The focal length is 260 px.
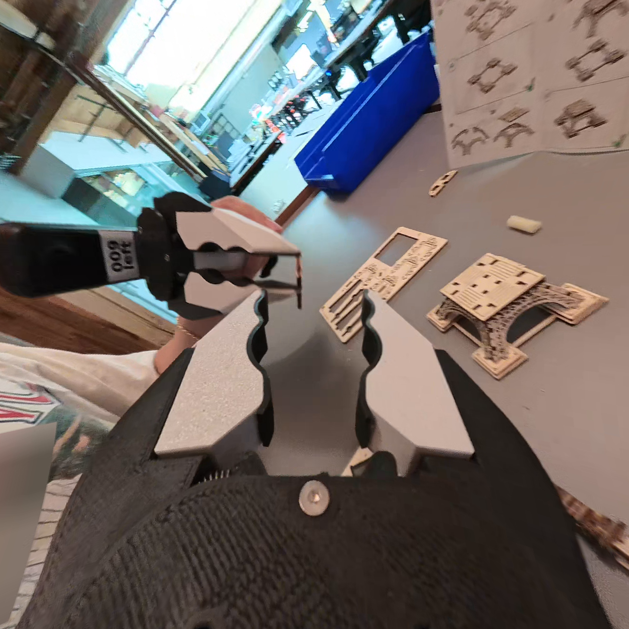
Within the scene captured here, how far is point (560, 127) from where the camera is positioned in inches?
9.84

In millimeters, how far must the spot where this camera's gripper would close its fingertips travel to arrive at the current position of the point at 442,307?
139

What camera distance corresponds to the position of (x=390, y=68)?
23.27 inches

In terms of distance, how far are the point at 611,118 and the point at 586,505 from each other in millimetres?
289

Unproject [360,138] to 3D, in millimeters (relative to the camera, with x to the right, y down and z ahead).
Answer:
(90, -341, 511)

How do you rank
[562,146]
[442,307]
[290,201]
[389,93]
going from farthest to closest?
1. [290,201]
2. [389,93]
3. [562,146]
4. [442,307]

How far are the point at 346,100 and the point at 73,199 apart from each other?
5.410 m

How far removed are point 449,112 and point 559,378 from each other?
0.306 m

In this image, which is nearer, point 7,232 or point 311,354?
point 7,232

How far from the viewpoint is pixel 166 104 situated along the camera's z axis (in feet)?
15.915

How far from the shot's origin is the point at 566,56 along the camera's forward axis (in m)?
0.221

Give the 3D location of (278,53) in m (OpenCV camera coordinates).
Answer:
(-0.667, -4.800, 4.860)

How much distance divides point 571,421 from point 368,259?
274 millimetres

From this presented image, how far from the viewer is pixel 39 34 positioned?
3121mm

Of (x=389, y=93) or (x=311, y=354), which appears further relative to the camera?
(x=389, y=93)

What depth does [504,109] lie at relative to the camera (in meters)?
0.275

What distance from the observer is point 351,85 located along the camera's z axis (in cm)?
358.5

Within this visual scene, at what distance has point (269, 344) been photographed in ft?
1.437

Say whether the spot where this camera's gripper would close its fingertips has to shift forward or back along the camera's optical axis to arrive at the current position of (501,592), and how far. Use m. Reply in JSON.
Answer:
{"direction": "back", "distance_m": 0.113}

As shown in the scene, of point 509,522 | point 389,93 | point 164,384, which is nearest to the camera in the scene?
point 509,522

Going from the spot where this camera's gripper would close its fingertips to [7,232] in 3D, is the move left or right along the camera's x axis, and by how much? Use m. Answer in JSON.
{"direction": "left", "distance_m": 0.170}

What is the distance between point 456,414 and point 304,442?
0.774 feet

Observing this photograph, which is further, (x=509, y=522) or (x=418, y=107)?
(x=418, y=107)

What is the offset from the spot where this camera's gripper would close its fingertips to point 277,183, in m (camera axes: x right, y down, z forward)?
(-0.153, -0.524, 0.933)

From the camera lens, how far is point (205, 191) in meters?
3.178

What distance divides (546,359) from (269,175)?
1.477 m

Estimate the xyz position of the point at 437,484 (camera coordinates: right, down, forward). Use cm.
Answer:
(2.6, 3.5, 5.5)
